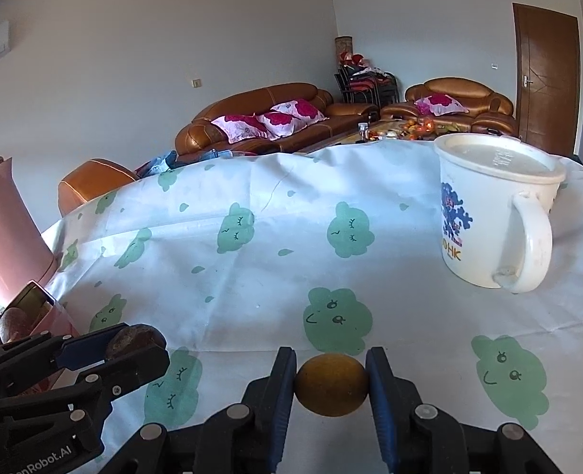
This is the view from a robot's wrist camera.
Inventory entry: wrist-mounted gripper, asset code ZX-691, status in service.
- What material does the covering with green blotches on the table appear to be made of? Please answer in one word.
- Fabric
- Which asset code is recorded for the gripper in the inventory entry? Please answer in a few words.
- Asset code ZX-691
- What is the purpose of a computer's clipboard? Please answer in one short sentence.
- It temporarily holds copied or cut data so that it can be pasted elsewhere.
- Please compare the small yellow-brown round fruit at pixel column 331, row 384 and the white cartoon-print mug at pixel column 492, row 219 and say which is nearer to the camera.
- the small yellow-brown round fruit
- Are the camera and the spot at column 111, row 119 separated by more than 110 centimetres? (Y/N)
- Y
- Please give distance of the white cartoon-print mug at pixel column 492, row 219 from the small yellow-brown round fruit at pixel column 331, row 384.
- 13.9 centimetres
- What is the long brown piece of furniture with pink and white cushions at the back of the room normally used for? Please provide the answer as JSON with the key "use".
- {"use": "sitting"}
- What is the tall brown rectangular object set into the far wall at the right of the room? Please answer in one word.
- Door
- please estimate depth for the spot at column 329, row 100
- 343.0 centimetres
